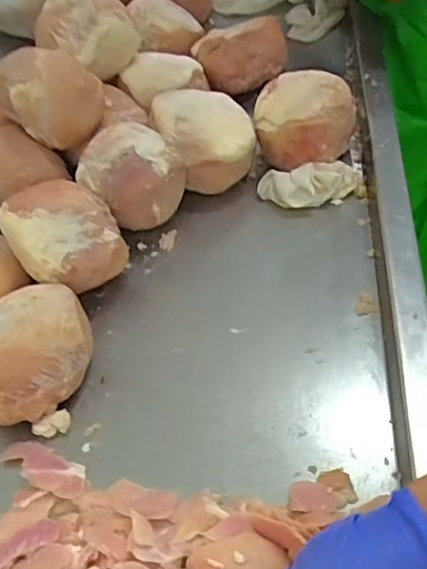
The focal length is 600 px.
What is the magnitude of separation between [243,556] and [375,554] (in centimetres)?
12.7

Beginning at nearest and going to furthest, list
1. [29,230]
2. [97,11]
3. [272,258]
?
[29,230] < [272,258] < [97,11]

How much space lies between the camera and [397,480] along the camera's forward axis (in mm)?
522

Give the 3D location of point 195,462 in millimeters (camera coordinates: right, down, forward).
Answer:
(-18, 176, 579)

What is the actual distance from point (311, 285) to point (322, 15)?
614mm

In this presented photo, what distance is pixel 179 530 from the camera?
1.670 feet

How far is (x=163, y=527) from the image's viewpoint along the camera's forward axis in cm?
52.2

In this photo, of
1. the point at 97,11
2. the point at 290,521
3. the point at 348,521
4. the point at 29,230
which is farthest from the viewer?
the point at 97,11

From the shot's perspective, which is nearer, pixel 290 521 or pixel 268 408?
pixel 290 521

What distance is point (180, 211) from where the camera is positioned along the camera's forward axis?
81.1cm

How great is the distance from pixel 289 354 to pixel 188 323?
0.410ft

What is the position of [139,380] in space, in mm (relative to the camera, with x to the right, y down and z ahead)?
(-80, 105, 651)

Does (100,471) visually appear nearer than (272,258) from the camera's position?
Yes

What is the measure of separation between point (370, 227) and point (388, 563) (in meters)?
0.442

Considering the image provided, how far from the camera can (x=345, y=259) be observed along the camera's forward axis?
0.709 metres

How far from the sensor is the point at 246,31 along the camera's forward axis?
3.047 feet

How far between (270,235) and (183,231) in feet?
0.381

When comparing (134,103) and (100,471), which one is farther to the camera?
(134,103)

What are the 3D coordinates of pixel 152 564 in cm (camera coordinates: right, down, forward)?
(-5.0, 22.8, 47.7)

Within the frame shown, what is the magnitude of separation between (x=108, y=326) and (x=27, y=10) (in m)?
0.708

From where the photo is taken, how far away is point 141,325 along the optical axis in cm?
69.7

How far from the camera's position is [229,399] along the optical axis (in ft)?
2.020

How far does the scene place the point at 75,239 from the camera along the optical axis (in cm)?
66.6
